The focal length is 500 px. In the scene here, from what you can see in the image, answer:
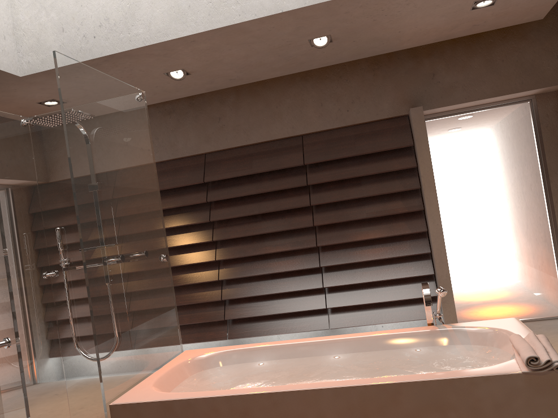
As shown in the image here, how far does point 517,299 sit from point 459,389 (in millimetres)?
2899

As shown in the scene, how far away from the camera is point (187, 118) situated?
4900 millimetres

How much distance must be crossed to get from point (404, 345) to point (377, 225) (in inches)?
70.6

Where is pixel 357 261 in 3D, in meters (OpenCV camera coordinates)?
(0.70, 0.47, 4.48)

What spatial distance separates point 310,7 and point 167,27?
93cm

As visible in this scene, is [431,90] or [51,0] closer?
[51,0]

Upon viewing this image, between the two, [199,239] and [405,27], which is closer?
[405,27]

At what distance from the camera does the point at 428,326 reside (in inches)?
114

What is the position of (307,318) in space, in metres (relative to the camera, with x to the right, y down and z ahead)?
(0.26, 1.02, 4.64)

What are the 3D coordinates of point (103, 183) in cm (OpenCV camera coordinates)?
(-92, -13, 262)

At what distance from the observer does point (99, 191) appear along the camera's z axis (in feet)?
8.46

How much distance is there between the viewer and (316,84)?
4624mm

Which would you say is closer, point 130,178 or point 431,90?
point 130,178

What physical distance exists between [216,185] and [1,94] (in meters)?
1.93

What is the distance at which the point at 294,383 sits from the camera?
251 centimetres

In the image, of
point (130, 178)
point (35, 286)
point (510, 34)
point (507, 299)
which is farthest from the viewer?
point (507, 299)

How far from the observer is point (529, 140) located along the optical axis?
4495 millimetres

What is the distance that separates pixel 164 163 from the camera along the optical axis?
5.04 metres

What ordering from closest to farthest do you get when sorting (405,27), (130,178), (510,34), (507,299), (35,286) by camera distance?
(130,178)
(35,286)
(405,27)
(510,34)
(507,299)

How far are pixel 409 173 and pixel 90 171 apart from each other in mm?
2856

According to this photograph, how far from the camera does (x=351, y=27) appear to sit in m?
3.53

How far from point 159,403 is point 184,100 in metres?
3.28

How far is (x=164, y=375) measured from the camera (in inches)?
108
